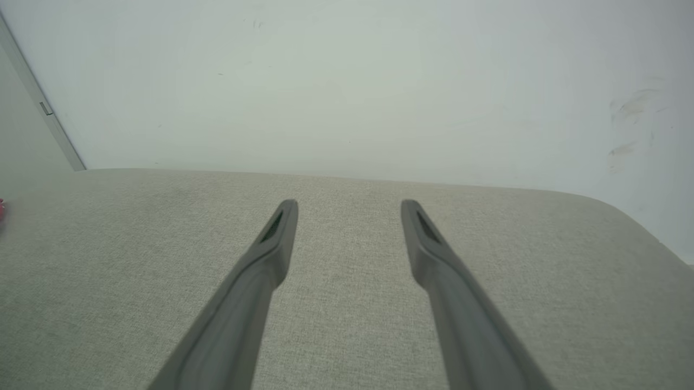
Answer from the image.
Q1. distance camera the point at (x=245, y=359)
A1. Its depth is about 2.4 inches.

Q2. What distance is the point at (x=532, y=65) from the camera at?
A2. The depth is 18.9 inches.

Q3. Estimate how far the point at (x=449, y=270) lies from the point at (x=245, y=359) in the physical scene.
A3. That's roughly 2.3 inches.

Q4. Is the point at (x=367, y=83) at less than 10 inches from the camera?
A4. No

Q5. Please compute the straight-line distance between the point at (x=615, y=18) and the point at (x=369, y=47).
A5. Approximately 16.9 inches.

Q6. The point at (x=449, y=270) closer than the point at (x=391, y=89)?
A6. Yes

Q7. Let me know the depth of the point at (x=369, y=47).
A7. The depth is 19.9 inches.

Q8. What distance is the point at (x=615, y=18) from the camera at?
A8. Approximately 16.7 inches.

